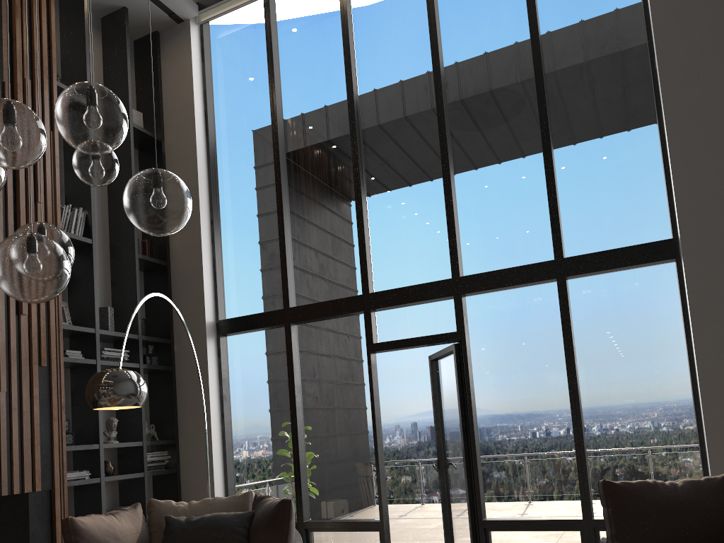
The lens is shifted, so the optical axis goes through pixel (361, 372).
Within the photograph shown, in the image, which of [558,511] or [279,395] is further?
[279,395]

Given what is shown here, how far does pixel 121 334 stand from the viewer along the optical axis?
577cm

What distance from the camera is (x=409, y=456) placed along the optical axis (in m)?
23.8

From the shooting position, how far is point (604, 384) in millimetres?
4852

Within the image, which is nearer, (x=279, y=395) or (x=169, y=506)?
(x=169, y=506)

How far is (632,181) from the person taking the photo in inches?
191

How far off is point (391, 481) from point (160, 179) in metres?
8.83

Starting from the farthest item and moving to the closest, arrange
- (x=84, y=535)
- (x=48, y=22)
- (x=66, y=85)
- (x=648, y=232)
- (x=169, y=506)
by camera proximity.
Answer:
(x=66, y=85)
(x=48, y=22)
(x=648, y=232)
(x=169, y=506)
(x=84, y=535)

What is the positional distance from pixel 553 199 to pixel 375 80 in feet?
7.08

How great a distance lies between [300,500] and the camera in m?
5.84

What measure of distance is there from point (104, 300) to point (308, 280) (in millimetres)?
2011

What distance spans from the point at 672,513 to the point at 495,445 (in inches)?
76.7

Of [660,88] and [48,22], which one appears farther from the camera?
[48,22]

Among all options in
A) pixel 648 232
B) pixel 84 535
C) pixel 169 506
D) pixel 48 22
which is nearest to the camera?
pixel 84 535

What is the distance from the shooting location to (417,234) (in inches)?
220

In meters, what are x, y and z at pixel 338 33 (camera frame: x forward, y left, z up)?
(6.07, 0.23, 3.32)

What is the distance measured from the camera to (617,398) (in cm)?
481

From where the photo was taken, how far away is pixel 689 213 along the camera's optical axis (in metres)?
4.42

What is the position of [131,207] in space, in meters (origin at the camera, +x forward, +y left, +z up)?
(2.14, 0.79, 0.57)

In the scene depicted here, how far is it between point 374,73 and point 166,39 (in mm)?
2484

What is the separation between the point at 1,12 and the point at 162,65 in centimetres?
202

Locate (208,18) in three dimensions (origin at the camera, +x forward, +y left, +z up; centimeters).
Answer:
(660, 164, 377)

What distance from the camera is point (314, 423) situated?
5.94 meters
